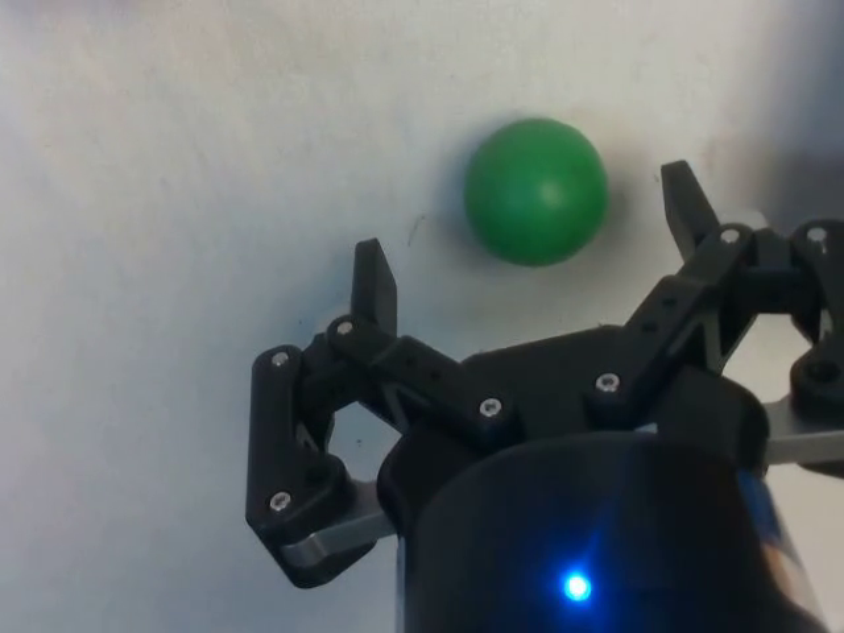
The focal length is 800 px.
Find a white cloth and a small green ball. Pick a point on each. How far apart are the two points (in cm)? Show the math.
White cloth: pixel (158, 158), depth ~ 25.8 cm
Small green ball: pixel (536, 190), depth ~ 22.8 cm
Gap across the image ~ 11.7 cm
Depth gap = 25.8 - 22.8 = 3.0 cm
Total distance = sqrt(gap across the image**2 + depth gap**2) = sqrt(11.7**2 + 3.0**2) = 12.1 cm
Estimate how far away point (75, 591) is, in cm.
38.4
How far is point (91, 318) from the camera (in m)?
0.29
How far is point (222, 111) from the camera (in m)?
0.25
